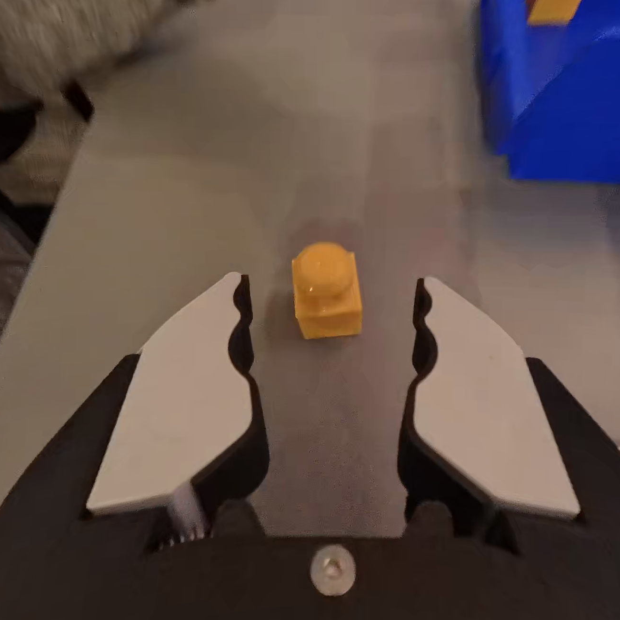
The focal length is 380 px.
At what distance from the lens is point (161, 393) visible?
83 millimetres

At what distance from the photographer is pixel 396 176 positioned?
24.6cm

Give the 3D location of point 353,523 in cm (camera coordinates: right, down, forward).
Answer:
(2.1, 9.9, 18.0)

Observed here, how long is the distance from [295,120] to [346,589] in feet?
0.918

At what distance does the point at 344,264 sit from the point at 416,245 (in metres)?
0.081

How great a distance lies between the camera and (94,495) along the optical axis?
6.5 centimetres

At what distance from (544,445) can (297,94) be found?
0.285m

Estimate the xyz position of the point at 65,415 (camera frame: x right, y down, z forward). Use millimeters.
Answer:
(-128, 55, 213)

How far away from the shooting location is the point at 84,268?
244 mm

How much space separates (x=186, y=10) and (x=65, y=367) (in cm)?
30.4

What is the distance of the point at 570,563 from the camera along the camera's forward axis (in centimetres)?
5.4

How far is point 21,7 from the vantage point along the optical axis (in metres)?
0.243

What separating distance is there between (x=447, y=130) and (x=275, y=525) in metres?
0.261

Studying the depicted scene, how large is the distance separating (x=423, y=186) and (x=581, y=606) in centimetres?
23.1

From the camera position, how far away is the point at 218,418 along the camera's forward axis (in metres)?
0.077

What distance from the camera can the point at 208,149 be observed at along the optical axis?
26.9 cm

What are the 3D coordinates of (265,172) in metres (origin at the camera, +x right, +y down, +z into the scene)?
(-0.028, -0.093, 0.257)

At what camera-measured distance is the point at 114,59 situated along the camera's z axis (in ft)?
1.011
